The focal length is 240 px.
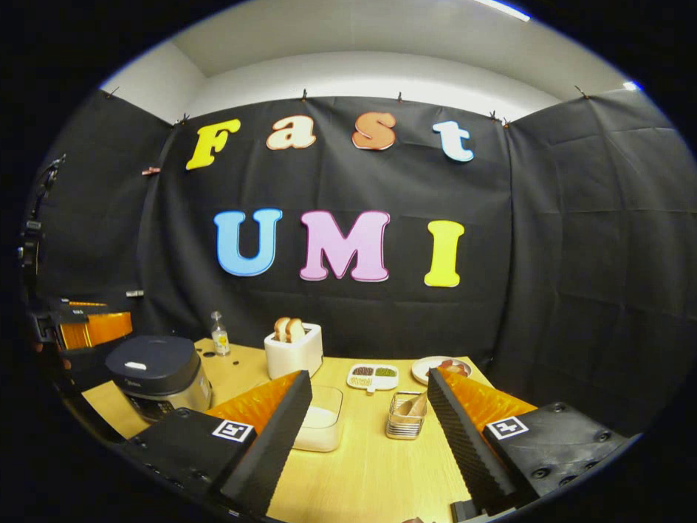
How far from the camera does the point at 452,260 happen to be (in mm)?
946

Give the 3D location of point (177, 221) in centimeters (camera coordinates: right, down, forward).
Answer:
(-81.5, -21.6, 88.7)

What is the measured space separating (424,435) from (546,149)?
1462 millimetres

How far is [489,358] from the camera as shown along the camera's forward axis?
3.040 ft

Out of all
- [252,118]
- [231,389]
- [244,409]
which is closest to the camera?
[244,409]

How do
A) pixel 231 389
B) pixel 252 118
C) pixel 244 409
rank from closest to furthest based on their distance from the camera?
pixel 244 409, pixel 231 389, pixel 252 118

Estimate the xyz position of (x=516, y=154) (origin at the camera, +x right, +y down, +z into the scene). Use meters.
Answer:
(0.942, -0.714, 0.964)

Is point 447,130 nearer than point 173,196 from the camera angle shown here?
No

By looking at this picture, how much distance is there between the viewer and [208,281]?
3.061 feet

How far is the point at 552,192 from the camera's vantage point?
2.480ft

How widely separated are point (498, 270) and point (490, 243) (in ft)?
0.502

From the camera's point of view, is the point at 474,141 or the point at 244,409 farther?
the point at 474,141

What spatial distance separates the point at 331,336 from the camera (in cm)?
92.7

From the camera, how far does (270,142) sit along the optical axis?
95.1 centimetres

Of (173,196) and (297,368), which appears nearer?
(297,368)

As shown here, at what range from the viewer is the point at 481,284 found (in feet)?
3.089

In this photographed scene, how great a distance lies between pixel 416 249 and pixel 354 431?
78.7 centimetres

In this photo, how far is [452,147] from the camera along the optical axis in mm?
990

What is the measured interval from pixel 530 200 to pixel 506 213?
16.7 cm

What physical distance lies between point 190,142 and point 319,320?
4.038ft

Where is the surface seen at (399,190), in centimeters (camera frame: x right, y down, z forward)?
(21.6, -35.1, 95.8)

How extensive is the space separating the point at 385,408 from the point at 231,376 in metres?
0.493

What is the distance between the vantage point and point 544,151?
30.55 inches
